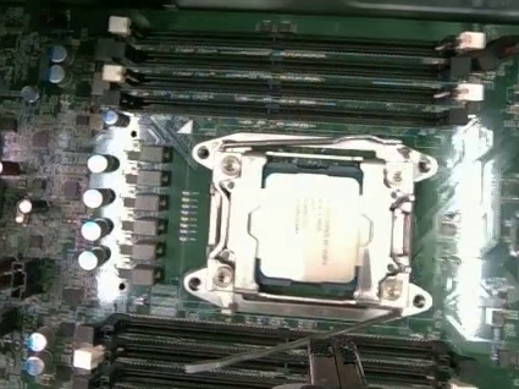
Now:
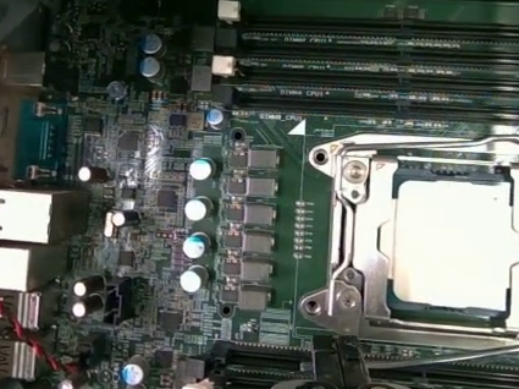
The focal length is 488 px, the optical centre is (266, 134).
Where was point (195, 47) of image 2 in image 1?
[98, 56]
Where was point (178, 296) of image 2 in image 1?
[81, 274]
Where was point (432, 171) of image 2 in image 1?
[298, 165]
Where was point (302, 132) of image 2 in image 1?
[188, 131]
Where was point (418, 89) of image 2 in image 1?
[288, 94]
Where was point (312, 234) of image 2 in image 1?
[196, 219]
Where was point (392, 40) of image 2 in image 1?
[268, 51]
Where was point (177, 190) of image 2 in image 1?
[81, 181]
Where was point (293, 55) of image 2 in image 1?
[182, 64]
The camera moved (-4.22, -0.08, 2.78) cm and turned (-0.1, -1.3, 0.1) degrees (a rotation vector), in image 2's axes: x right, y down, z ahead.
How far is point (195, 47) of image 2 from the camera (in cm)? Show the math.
In image 1: (98, 56)
Lens distortion: small
With the camera's turn undone = (98, 56) rotated by (0.1, 1.3, -0.1) degrees = (110, 56)
Shift in x = 110 - 195 = -85 px
Pixels from centre = 110 - 266 = -156 px
Depth = (focal length * move right - pixels from centre * move ahead) / shift = (488 * (-4.22) - (-156) * 2.78) / (-85) = (-2059.36 - (-433.68)) / (-85) = -1625.68 / (-85) = 19.1 cm
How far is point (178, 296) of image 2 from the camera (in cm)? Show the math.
In image 1: (81, 274)
Lens distortion: small
With the camera's turn undone = (81, 274) rotated by (0.1, 1.3, -0.1) degrees = (94, 272)
Shift in x = 94 - 178 = -84 px
Pixels from centre = 94 - 266 = -172 px
Depth = (focal length * move right - pixels from centre * move ahead) / shift = (488 * (-4.22) - (-172) * 2.78) / (-84) = (-2059.36 - (-478.16)) / (-84) = -1581.2 / (-84) = 18.8 cm
